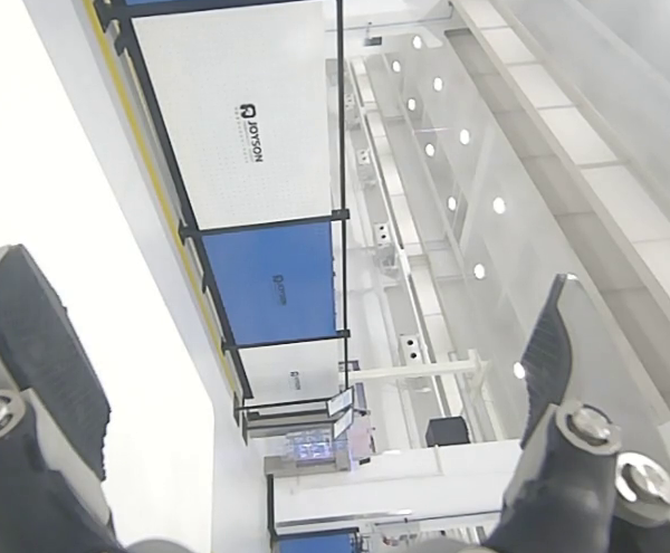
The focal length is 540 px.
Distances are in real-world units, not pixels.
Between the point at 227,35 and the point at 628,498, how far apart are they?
2.449 meters

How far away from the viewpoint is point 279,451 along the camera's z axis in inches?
166.87

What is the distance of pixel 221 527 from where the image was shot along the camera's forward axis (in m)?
3.089

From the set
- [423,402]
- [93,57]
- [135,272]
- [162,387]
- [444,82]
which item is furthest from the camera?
[444,82]

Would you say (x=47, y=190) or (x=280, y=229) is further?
(x=280, y=229)

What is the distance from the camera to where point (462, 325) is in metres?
5.621

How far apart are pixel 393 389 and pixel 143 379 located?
461.6 centimetres

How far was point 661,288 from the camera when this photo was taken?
143.01 inches

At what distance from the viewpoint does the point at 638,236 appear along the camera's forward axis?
12.631ft

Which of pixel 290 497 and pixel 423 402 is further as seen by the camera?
pixel 423 402

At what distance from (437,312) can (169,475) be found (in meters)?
5.159

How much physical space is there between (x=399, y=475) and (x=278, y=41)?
3.245 m

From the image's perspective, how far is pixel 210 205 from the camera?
2.836 m

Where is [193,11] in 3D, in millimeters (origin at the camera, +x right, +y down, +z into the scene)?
(-620, -1161, 2098)

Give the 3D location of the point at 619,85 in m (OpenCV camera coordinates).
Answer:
(2.267, -1.544, 4.127)

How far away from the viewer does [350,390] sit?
160.68 inches

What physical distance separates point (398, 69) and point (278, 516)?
5294 millimetres

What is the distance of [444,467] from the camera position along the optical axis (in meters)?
4.029

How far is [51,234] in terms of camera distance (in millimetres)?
413

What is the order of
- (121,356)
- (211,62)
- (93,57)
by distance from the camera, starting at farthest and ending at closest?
(211,62) → (93,57) → (121,356)

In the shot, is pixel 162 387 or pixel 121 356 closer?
pixel 121 356

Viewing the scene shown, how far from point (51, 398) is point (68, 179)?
0.429m

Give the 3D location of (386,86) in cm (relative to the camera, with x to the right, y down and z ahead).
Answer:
(67.5, -249.7, 653.0)
